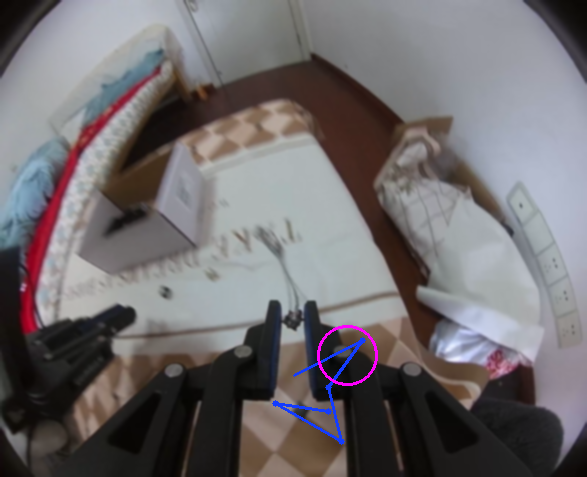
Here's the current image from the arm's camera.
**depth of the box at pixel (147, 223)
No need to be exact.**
19 cm

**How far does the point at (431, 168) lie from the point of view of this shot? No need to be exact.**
57 cm

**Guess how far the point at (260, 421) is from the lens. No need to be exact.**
15 cm

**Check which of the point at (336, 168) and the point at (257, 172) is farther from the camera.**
the point at (336, 168)

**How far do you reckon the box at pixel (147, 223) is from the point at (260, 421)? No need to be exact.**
21 cm

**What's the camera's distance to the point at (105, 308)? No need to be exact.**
24 cm

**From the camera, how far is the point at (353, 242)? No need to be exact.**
21 cm

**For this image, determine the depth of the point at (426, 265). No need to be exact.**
48 cm

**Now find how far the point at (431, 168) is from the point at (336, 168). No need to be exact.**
39 cm

